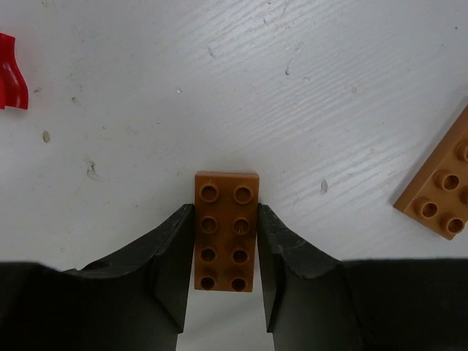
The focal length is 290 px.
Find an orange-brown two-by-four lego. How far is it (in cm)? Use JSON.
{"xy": [227, 231], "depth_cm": 14.2}
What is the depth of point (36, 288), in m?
0.037
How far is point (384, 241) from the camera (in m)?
0.155
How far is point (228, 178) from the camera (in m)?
0.137
